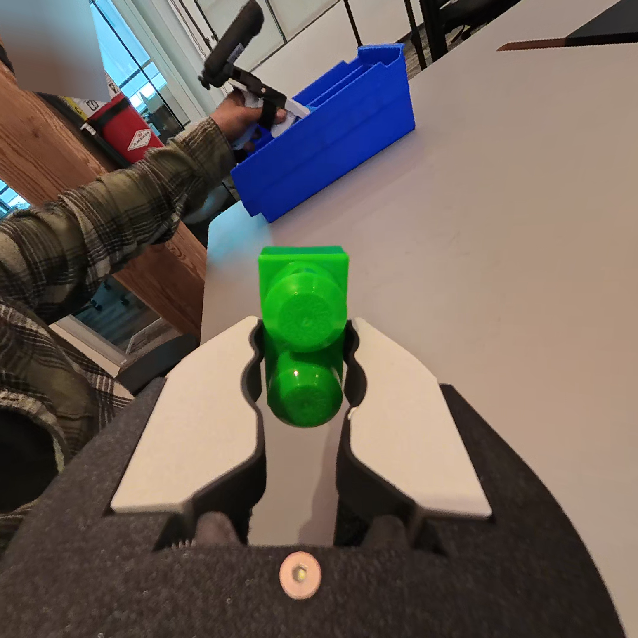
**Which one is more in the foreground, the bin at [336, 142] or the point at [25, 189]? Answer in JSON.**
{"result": "bin at [336, 142]"}

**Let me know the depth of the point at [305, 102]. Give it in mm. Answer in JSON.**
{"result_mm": 654}

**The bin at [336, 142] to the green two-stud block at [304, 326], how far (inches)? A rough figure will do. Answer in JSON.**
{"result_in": 19}

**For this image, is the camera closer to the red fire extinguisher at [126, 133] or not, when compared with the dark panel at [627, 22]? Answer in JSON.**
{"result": false}

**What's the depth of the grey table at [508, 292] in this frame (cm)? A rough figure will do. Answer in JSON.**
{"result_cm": 25}

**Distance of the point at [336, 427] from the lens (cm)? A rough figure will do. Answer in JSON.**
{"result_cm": 24}

